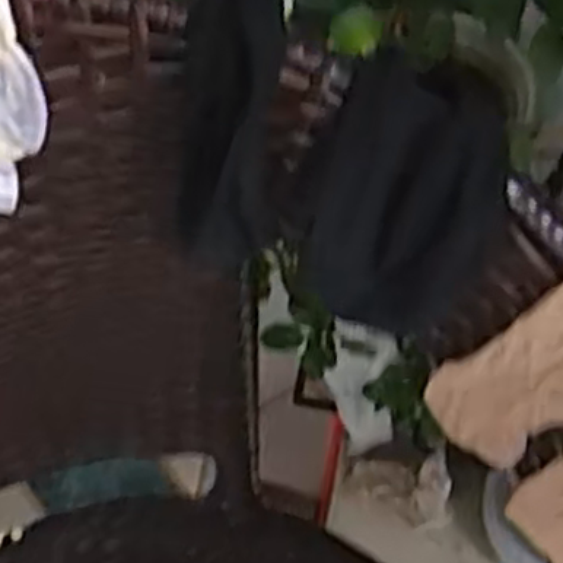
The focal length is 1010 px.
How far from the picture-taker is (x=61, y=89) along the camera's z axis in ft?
1.371

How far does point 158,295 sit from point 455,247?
0.168m

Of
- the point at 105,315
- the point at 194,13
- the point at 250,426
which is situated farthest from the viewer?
the point at 250,426

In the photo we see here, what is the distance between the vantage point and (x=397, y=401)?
2.146 ft

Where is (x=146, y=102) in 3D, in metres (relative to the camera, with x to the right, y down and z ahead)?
(-0.057, -0.075, 0.423)

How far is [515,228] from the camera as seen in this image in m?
0.416

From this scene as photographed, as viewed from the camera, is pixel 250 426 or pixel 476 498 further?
pixel 476 498

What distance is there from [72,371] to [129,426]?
5.3cm

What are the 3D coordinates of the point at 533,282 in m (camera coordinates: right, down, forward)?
(0.107, 0.000, 0.426)

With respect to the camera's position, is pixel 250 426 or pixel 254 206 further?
pixel 250 426

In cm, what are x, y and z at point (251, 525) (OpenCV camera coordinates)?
(-1.8, 14.7, 60.8)

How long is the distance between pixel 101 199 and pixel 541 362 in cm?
20.8

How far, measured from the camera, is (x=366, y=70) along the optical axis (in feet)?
1.330

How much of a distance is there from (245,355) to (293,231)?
10.2 centimetres

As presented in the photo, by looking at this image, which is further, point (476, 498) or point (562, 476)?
point (476, 498)

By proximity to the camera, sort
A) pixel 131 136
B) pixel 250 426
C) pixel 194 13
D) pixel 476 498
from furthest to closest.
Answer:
pixel 476 498 → pixel 250 426 → pixel 131 136 → pixel 194 13

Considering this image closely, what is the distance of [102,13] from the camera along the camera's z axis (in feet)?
1.301

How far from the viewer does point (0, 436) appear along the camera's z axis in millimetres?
562

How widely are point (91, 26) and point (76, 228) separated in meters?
0.108

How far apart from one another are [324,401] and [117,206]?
1.688 feet

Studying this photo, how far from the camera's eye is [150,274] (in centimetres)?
49.5

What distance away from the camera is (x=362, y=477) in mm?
929

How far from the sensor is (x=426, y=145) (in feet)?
1.334
